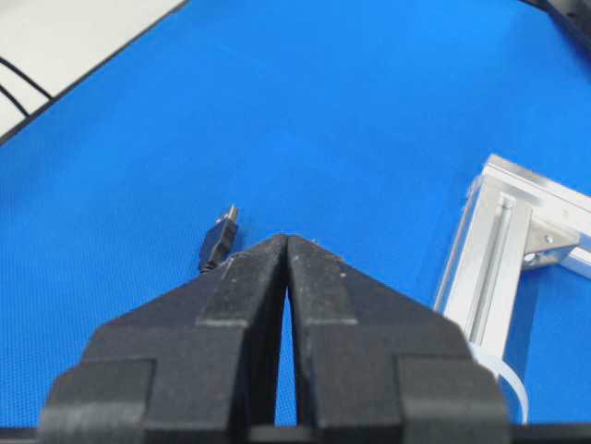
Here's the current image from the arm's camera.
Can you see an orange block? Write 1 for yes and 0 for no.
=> 0
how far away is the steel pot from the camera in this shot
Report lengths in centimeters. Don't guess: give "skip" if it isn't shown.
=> skip
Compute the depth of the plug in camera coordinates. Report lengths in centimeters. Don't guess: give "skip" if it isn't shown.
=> About 27.3 cm
